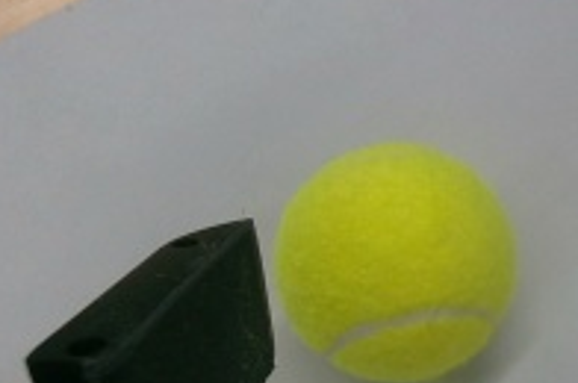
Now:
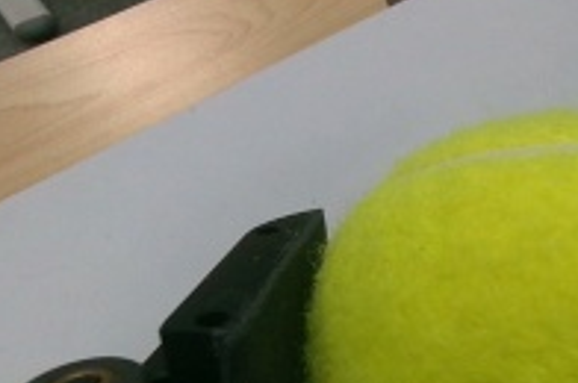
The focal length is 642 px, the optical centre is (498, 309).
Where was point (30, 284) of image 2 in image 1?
out of view
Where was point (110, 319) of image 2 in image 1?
out of view
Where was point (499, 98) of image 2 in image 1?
out of view
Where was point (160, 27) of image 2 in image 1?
out of view
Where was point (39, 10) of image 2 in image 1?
out of view
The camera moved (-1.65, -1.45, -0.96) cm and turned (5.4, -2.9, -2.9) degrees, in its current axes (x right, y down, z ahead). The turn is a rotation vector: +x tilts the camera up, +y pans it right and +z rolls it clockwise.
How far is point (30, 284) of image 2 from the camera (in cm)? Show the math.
Match in image 1: out of view, so can't triangulate
Depth by eye ≈ 22.9 cm
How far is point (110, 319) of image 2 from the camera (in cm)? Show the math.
Match in image 1: out of view, so can't triangulate
Depth by eye ≈ 22.5 cm
